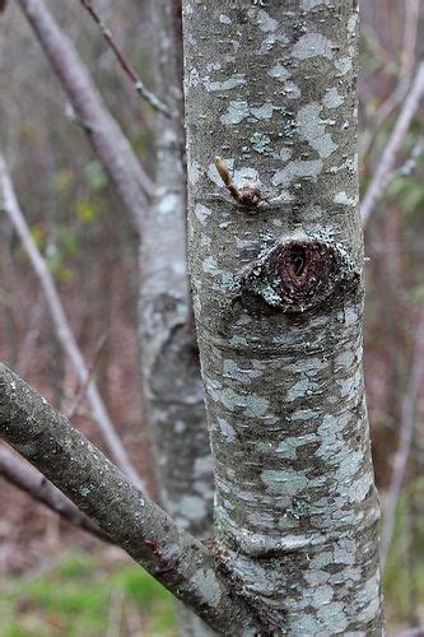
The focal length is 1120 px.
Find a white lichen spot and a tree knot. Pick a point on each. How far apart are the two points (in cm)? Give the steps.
White lichen spot: at (246, 112), depth ≈ 45.2 cm
Tree knot: at (299, 275), depth ≈ 46.7 cm
Difference across the image ≈ 6.9 cm
Depth difference = 46.7 − 45.2 = 1.5 cm
Distance = √(difference across the image² + depth difference²) = √(6.9² + 1.5²) = 7.1 cm
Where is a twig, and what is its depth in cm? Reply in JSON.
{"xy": [88, 379], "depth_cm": 69.3}
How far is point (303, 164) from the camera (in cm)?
45.9
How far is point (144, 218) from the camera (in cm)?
87.1
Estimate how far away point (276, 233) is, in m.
0.465
